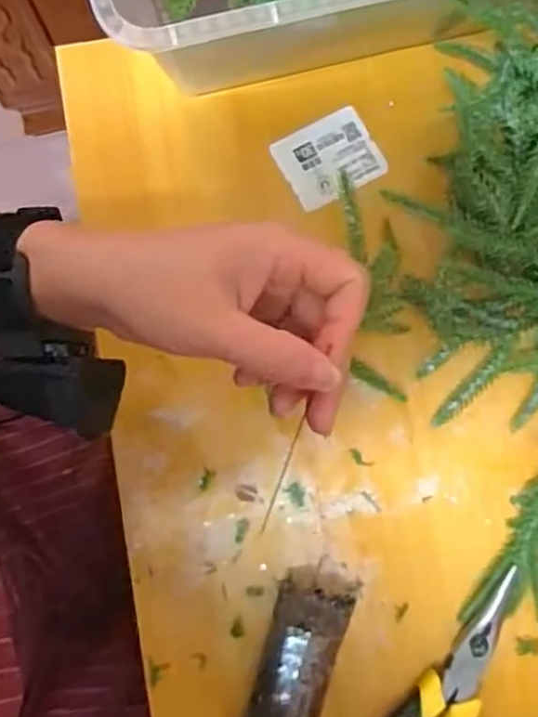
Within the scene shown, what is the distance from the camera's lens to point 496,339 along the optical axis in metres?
0.411

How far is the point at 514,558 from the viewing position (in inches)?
15.56

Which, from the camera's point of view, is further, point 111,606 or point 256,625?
point 111,606

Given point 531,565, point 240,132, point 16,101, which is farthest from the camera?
point 16,101

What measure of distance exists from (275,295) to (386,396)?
0.139 m

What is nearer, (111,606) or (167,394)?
(167,394)

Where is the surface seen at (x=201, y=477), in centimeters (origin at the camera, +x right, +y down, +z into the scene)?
(-3.7, 6.6, 40.6)

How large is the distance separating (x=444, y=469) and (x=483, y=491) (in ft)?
0.081

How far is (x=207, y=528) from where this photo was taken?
0.402m

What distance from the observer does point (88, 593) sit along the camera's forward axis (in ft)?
1.571

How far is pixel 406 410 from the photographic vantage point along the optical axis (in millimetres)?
412

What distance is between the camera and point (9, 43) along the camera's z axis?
76.5cm

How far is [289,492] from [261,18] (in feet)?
0.794

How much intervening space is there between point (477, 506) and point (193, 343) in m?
0.211

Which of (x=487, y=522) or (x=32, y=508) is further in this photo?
(x=32, y=508)

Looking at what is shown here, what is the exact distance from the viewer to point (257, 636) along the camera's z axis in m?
0.396

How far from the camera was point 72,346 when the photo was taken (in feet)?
1.064

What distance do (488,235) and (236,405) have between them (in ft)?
0.542

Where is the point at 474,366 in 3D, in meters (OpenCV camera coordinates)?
(0.116, 0.004, 0.410)

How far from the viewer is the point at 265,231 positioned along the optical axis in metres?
0.280

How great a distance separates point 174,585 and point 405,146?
300 millimetres

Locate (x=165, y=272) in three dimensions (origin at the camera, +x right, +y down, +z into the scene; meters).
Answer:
(-0.040, -0.034, 0.281)

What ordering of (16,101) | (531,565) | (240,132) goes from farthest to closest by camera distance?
1. (16,101)
2. (240,132)
3. (531,565)
